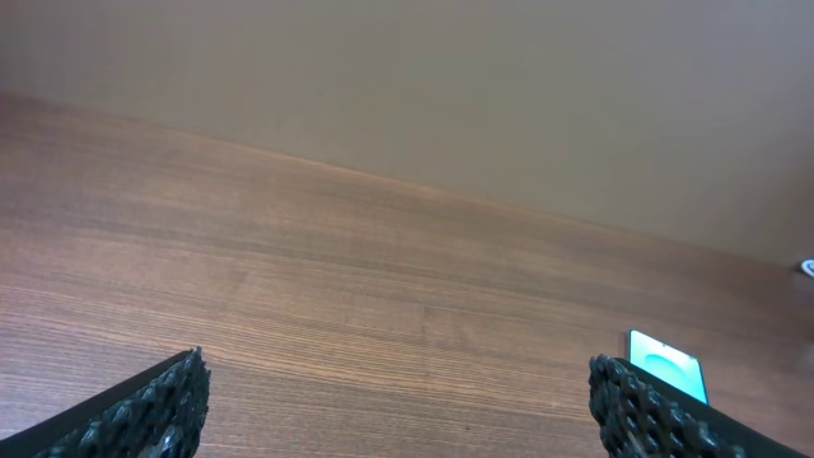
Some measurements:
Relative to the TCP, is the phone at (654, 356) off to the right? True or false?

true

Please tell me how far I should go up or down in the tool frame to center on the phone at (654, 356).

down 21.3 centimeters

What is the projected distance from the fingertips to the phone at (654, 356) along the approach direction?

roughly 23.2 centimeters

